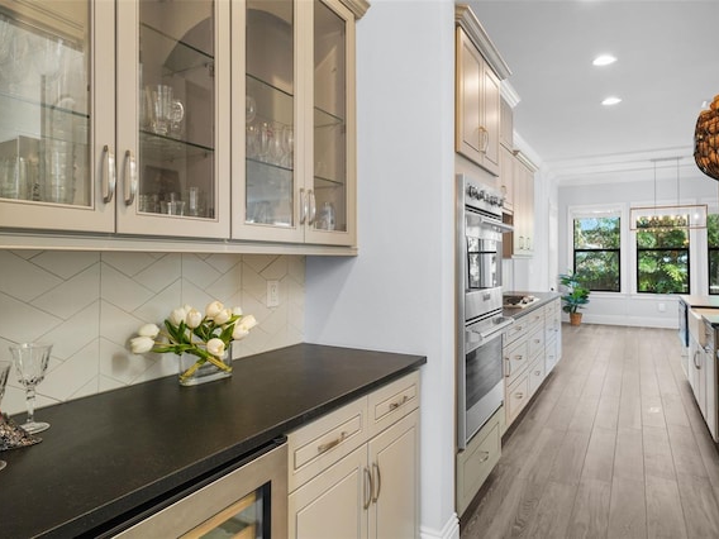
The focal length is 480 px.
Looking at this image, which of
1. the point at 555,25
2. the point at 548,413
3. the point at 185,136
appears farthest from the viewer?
the point at 548,413

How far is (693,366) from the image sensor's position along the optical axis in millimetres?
4273

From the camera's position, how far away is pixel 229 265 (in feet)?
6.23

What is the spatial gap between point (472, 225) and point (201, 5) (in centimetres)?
145

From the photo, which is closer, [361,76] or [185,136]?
[185,136]

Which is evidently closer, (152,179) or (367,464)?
(152,179)

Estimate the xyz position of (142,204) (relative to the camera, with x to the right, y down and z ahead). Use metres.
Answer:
(-0.57, -0.17, 1.25)

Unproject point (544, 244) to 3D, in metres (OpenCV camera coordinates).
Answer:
(2.95, -0.39, 7.66)

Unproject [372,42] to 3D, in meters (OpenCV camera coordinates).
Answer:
(0.06, -1.01, 2.13)

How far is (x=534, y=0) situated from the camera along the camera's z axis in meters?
3.10

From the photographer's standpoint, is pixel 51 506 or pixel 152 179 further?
pixel 152 179

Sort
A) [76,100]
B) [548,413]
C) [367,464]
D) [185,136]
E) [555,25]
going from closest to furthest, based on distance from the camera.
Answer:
[76,100]
[185,136]
[367,464]
[555,25]
[548,413]

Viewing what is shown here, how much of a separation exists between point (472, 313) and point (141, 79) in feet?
5.55

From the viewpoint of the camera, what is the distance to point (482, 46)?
2.46 metres

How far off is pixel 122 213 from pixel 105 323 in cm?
46

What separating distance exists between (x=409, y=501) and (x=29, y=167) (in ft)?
5.70

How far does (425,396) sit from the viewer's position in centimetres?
205

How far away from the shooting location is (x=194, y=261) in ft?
5.78

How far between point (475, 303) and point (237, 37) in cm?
155

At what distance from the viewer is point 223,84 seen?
1.47m

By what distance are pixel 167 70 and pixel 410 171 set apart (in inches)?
41.4

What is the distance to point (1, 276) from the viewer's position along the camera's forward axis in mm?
1222

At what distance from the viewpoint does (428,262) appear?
202 centimetres
